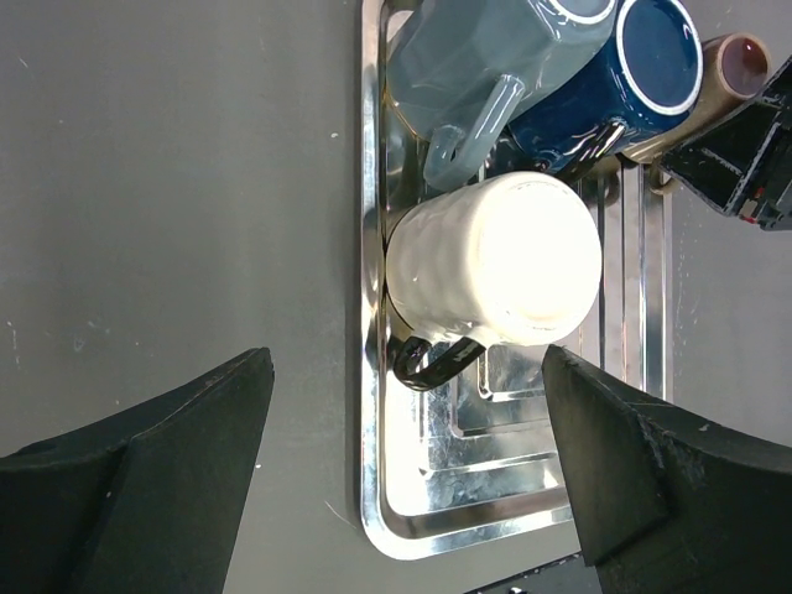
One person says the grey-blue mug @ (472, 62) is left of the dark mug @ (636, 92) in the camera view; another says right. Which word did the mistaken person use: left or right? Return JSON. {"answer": "right"}
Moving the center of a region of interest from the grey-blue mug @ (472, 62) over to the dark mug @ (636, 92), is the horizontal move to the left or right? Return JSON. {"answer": "right"}
